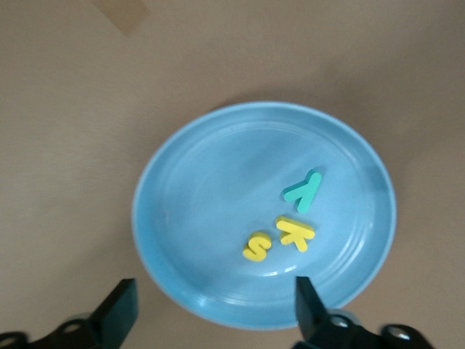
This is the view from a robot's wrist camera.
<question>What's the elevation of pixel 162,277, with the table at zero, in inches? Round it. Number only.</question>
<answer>1</answer>
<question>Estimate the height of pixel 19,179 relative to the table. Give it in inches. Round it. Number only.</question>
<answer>0</answer>
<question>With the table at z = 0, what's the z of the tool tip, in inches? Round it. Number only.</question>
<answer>3</answer>
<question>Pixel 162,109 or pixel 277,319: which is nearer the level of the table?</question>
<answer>pixel 162,109</answer>
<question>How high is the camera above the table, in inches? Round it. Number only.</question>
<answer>8</answer>
